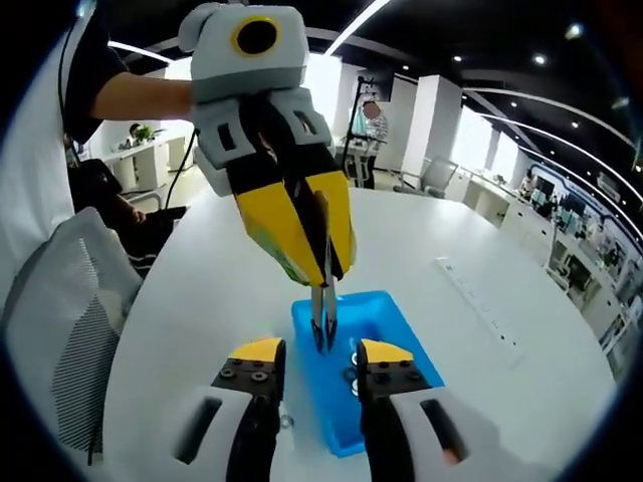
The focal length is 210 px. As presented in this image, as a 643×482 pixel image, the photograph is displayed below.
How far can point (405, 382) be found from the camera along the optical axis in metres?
0.07

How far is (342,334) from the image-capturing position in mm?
249

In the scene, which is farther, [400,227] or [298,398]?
[400,227]

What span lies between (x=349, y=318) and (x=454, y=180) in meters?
3.10

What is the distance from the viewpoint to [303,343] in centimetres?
19.3

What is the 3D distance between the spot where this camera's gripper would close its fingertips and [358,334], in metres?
0.14

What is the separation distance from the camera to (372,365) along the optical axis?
0.262 feet

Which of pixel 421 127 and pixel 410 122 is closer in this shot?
pixel 421 127

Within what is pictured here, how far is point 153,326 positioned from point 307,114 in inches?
11.77

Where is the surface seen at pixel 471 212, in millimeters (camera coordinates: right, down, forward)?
(725, -161, 840)

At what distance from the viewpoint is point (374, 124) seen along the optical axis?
6.946 ft

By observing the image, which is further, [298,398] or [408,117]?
[408,117]

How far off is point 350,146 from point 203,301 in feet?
7.25

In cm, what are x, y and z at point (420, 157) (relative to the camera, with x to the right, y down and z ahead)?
(191.1, -172.7, 358.2)

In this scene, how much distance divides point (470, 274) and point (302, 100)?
48.0 cm

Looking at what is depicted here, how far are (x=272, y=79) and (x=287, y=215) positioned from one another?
98 mm

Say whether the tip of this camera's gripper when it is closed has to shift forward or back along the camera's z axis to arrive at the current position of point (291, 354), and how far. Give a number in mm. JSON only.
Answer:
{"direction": "forward", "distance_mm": 94}

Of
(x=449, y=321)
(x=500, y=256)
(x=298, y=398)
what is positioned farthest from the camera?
(x=500, y=256)

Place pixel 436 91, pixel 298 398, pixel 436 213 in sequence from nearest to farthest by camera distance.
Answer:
pixel 298 398 < pixel 436 213 < pixel 436 91

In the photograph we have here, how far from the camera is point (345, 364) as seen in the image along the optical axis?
0.706ft

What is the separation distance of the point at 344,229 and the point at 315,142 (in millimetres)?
53

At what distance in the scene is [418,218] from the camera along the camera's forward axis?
622mm

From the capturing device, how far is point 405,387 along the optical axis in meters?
0.06

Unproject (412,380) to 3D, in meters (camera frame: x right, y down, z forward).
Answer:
(0.035, 0.053, 0.066)

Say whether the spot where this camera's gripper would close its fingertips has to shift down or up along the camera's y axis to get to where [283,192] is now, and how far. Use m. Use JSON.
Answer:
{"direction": "up", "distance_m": 0.084}

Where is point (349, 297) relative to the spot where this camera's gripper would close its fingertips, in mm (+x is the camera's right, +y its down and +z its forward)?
(27, -1, 116)

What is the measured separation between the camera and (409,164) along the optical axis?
3.92 metres
